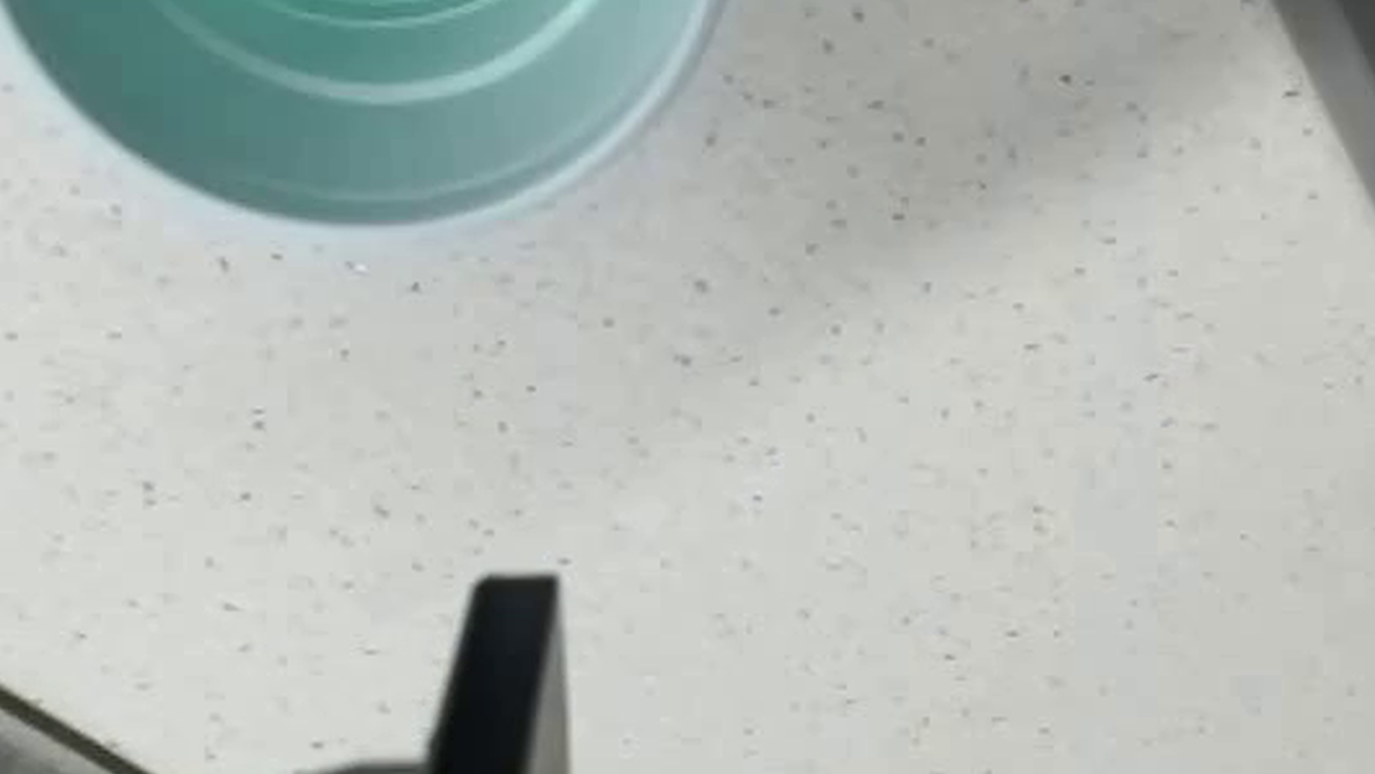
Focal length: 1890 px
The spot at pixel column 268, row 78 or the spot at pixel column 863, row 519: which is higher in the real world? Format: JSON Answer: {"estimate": "spot at pixel column 268, row 78"}
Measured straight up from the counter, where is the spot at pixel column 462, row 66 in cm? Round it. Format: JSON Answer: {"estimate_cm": 9}
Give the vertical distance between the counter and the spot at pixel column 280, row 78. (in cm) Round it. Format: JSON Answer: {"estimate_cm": 9}
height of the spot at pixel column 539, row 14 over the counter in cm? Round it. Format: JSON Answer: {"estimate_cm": 8}
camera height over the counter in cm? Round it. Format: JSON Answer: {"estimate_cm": 33}
